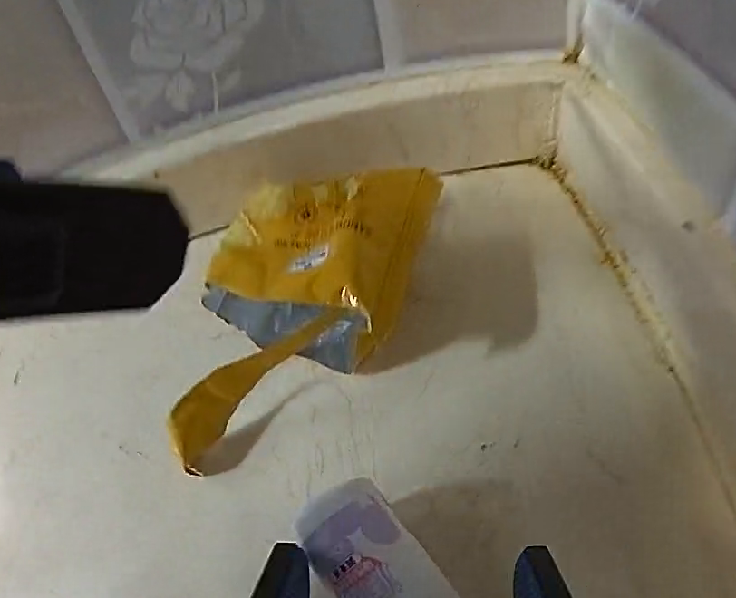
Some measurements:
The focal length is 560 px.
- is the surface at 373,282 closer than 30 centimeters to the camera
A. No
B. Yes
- B.
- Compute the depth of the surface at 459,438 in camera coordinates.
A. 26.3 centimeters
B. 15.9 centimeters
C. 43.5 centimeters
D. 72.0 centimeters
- B.
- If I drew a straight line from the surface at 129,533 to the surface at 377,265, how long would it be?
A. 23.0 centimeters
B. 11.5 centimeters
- B.
